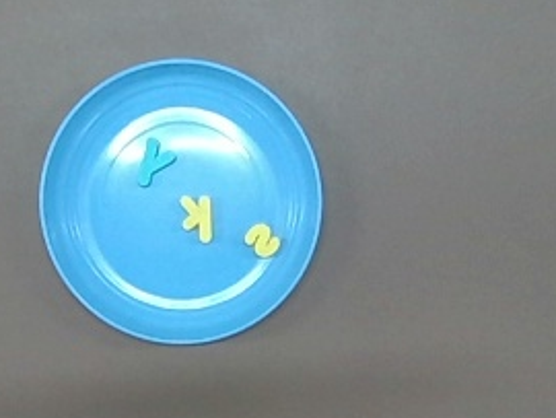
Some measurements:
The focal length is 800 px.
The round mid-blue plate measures 19.8 centimeters across.
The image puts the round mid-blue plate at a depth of 57.8 centimeters.
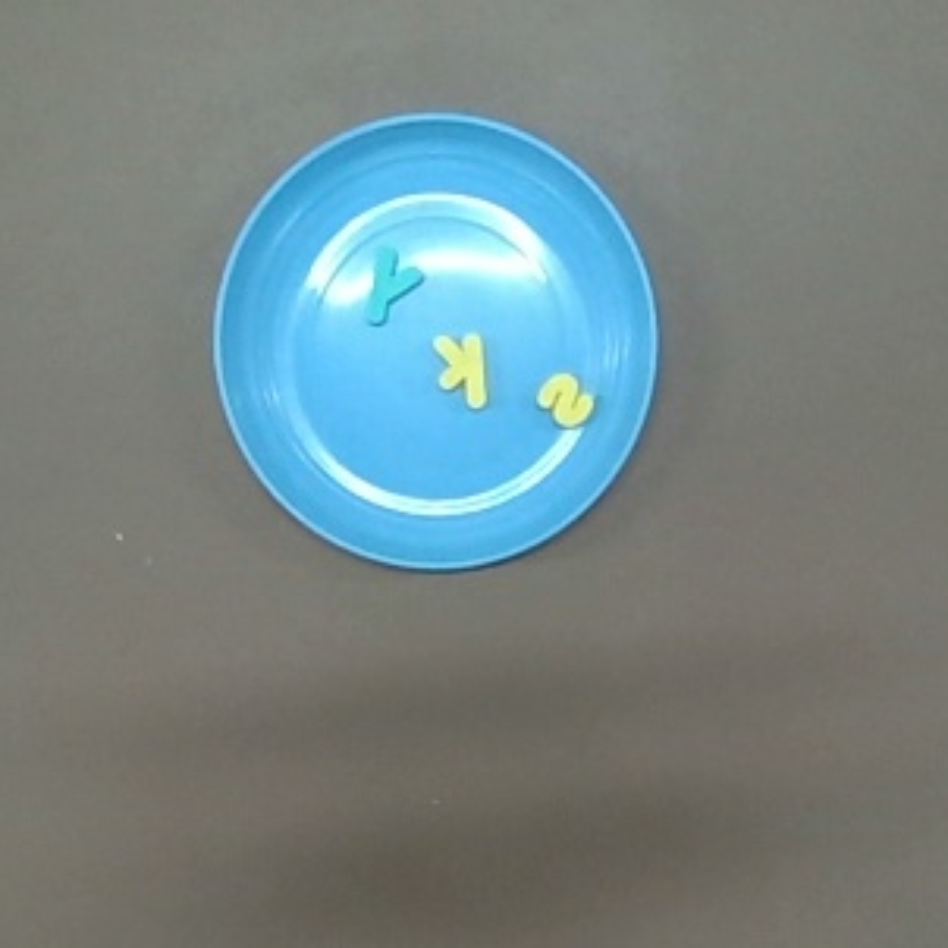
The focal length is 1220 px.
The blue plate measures 20.0 centimeters across.
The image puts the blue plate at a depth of 56.3 centimeters.
